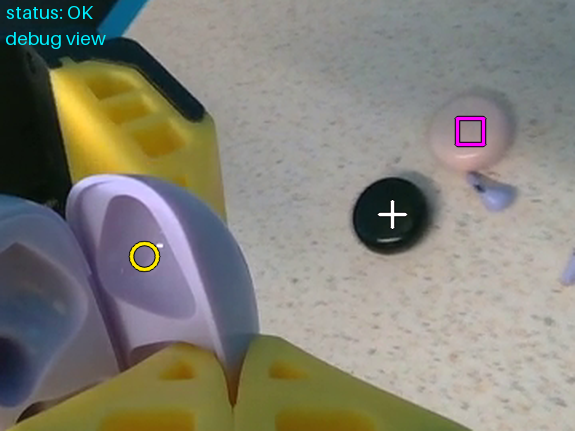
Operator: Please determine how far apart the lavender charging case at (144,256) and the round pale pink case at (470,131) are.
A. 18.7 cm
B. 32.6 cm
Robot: B. 32.6 cm
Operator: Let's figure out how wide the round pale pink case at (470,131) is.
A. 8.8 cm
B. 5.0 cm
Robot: B. 5.0 cm
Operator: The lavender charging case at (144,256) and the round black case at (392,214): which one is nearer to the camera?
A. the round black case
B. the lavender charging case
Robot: B. the lavender charging case
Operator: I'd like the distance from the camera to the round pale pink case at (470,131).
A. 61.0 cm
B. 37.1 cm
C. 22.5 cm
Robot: B. 37.1 cm
